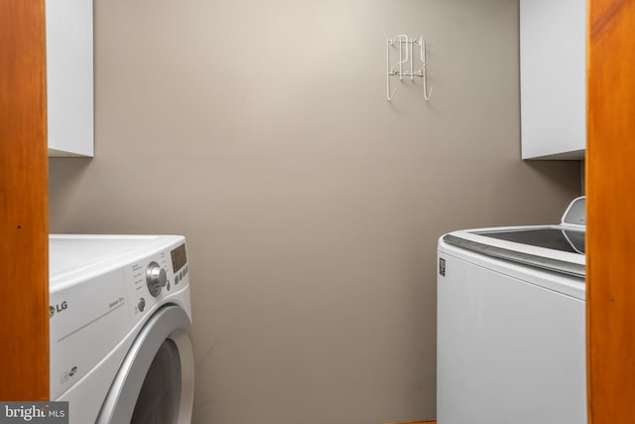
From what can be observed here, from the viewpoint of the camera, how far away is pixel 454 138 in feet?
4.69

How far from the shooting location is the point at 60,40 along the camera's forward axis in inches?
42.5

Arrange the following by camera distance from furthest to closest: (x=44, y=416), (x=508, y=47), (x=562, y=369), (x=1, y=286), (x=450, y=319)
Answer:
1. (x=508, y=47)
2. (x=450, y=319)
3. (x=562, y=369)
4. (x=44, y=416)
5. (x=1, y=286)

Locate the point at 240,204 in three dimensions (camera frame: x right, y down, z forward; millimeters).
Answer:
(-329, -34, 1342)

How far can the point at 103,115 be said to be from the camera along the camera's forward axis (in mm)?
1289

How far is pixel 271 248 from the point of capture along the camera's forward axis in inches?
53.4

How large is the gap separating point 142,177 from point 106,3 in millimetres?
716

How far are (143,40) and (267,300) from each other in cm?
120

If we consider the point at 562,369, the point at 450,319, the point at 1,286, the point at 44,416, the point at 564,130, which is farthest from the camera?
the point at 564,130

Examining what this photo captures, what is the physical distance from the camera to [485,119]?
56.8 inches

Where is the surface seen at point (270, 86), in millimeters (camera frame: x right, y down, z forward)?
(-202, -536, 1344)

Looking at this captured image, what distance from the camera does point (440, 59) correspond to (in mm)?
1411

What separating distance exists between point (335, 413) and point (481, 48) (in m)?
1.76

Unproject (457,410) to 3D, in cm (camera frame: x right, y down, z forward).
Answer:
(42, 60, 95)

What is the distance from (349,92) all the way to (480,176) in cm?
71

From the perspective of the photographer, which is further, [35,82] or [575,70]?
[575,70]

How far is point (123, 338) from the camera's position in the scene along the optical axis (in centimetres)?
59

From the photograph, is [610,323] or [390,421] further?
[390,421]

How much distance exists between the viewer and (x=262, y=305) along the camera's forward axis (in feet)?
4.45

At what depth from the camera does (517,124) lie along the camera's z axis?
146 cm

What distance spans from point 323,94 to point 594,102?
1.14m

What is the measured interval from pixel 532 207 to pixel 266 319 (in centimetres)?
133

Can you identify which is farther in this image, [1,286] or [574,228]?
[574,228]
